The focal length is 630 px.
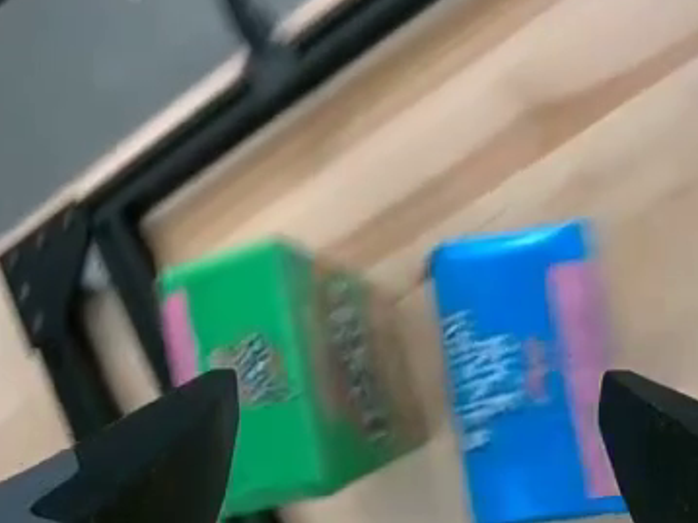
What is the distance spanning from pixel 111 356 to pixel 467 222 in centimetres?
19.9

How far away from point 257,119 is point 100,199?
0.095 meters

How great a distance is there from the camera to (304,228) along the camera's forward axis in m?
0.318

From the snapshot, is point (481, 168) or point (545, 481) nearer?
point (545, 481)

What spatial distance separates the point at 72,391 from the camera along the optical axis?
1.068 ft

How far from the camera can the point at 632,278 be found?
0.863 ft

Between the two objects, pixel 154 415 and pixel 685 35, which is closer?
pixel 154 415

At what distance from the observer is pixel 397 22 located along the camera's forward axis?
0.319 metres

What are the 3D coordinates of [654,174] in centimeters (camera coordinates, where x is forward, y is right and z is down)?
(26.8, 13.2, -3.8)

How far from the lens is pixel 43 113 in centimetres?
156.1

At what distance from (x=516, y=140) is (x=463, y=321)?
15.8cm

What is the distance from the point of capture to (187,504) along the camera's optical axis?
0.083 m

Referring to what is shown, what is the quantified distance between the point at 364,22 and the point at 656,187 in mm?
159

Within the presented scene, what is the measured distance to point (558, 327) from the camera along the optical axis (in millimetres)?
150

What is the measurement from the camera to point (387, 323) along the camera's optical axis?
28.5cm

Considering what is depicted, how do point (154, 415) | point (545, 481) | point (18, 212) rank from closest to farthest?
point (154, 415) < point (545, 481) < point (18, 212)

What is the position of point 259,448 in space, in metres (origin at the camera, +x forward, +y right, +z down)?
(0.173, -0.025, 0.052)

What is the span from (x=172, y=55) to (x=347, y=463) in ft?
4.689

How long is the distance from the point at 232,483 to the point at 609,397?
112 mm

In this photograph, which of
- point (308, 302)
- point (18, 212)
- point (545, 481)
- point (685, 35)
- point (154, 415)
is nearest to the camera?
point (154, 415)

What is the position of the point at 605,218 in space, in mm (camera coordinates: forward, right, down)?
(271, 112, -19)

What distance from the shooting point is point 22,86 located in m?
1.601

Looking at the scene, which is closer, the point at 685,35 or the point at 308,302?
the point at 308,302
